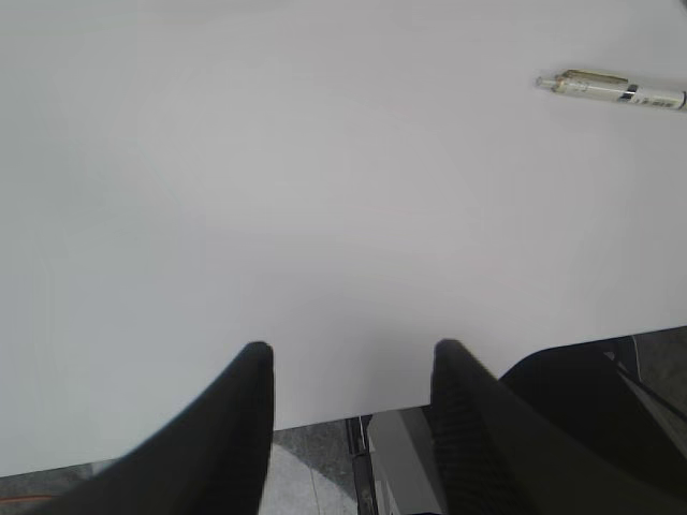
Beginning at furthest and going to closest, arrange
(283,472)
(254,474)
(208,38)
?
(283,472)
(208,38)
(254,474)

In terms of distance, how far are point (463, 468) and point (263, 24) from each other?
309 millimetres

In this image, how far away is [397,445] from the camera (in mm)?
861

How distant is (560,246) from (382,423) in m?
0.681

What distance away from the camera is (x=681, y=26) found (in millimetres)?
350

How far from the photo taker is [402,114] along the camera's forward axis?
1.128ft

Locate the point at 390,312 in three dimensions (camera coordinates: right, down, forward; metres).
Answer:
(0.030, 0.048, 0.348)

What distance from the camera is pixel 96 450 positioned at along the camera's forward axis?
342 mm

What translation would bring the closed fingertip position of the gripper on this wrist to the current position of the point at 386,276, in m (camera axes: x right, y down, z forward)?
(0.026, -0.008, 0.227)

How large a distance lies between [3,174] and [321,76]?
8.20 inches

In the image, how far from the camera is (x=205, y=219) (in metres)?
0.339

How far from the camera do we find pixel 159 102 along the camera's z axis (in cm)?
33.5

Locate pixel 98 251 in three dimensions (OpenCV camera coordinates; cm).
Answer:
(-15.6, 0.7, 33.7)

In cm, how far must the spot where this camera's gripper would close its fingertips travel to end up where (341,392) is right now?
23.8

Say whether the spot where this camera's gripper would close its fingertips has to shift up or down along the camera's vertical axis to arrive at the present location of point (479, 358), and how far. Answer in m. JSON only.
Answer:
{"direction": "down", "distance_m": 0.047}

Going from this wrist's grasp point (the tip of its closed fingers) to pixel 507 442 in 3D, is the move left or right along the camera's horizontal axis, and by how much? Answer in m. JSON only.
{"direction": "right", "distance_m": 0.022}

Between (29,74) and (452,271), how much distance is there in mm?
295

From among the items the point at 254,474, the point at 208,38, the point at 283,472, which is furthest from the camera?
the point at 283,472

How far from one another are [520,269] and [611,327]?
0.073 metres

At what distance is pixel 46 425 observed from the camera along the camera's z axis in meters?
0.340

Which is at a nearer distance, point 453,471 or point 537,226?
point 453,471

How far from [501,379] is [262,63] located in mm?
262

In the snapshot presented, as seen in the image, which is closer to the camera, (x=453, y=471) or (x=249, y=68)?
(x=453, y=471)

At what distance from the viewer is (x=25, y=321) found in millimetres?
337

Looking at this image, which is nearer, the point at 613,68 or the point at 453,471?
the point at 453,471

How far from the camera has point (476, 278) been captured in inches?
13.80

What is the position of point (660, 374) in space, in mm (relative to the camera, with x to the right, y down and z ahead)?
(668, 285, 1127)
